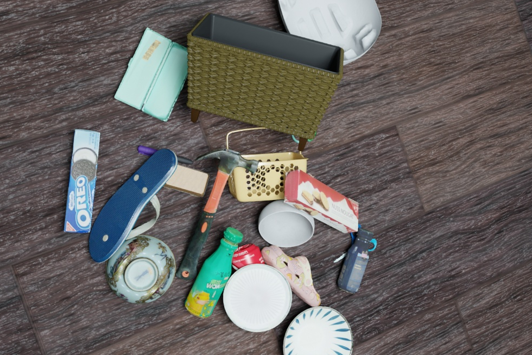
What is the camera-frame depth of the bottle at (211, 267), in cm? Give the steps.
Edge pixels: (236, 229), (194, 315)
Actual size across the view ≈ 21.9 cm
Apparent size = √((236 − 194)² + (315 − 229)²) = 96 px
Focal length ≈ 500 px
Depth = focal length × actual size / apparent size = 500 × 21.9 / 96 = 114.1 cm
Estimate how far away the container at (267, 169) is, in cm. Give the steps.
Edge pixels: (232, 170), (306, 170)
Actual size across the view ≈ 17.6 cm
Apparent size = 306 − 232 = 74 px
Depth = focal length × actual size / apparent size = 500 × 17.6 / 74 = 118.9 cm
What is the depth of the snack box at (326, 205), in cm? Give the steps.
Edge pixels: (284, 181), (358, 221)
Actual size across the view ≈ 19.9 cm
Apparent size = √((358 − 284)² + (221 − 181)²) = 84 px
Depth = focal length × actual size / apparent size = 500 × 19.9 / 84 = 118.5 cm
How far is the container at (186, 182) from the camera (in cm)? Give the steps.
Edge pixels: (166, 181), (204, 193)
Actual size across the view ≈ 9.3 cm
Apparent size = √((204 − 166)² + (193 − 181)²) = 40 px
Depth = focal length × actual size / apparent size = 500 × 9.3 / 40 = 116.2 cm
